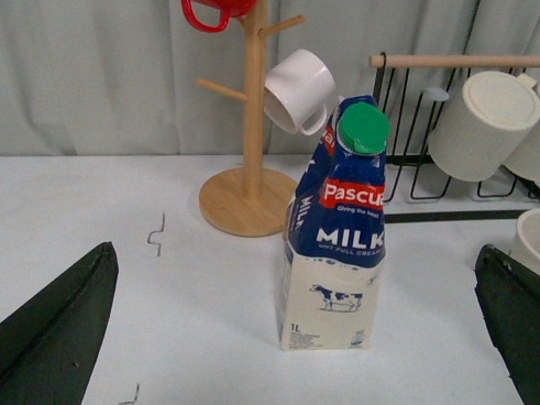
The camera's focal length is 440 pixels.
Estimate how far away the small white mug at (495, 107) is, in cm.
43.7
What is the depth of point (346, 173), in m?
0.263
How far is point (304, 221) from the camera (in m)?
0.292
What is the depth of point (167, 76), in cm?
53.3
